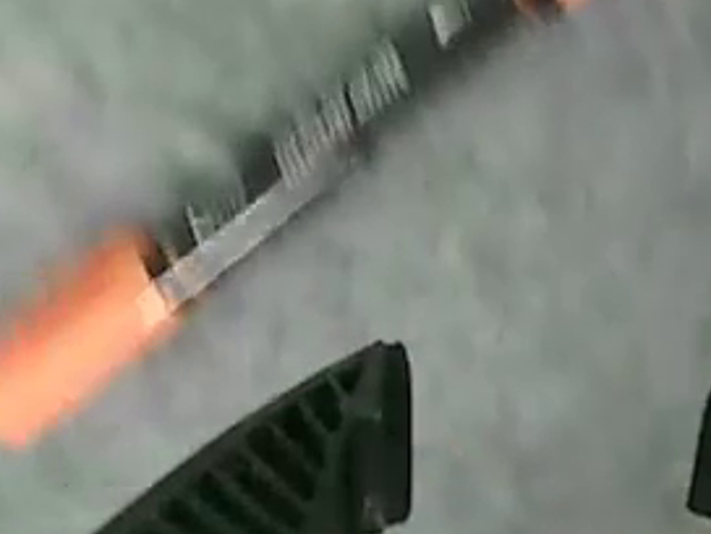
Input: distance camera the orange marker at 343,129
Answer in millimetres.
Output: 183 mm.
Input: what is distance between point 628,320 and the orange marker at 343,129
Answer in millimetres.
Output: It comes to 58 mm.
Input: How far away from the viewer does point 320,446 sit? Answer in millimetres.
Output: About 116 mm from the camera.
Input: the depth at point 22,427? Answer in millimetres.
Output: Around 197 mm.
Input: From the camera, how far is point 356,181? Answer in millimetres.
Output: About 187 mm.
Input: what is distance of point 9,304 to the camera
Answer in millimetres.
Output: The depth is 206 mm.
